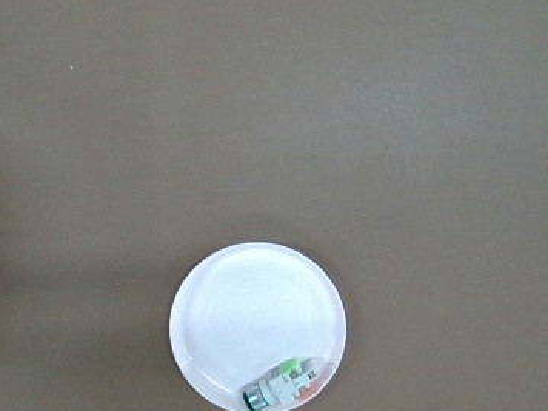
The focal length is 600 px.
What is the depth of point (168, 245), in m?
0.634
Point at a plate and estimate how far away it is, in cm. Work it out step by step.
Position in the image: (256, 305)
Edges: (170, 328), (345, 328)
Apparent size = 345 - 170 = 175 px
Real size ≈ 18.5 cm
Depth = focal length * real size / apparent size = 600 * 18.5 / 175 = 63.4 cm
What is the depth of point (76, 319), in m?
0.643
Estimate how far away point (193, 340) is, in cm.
63.6
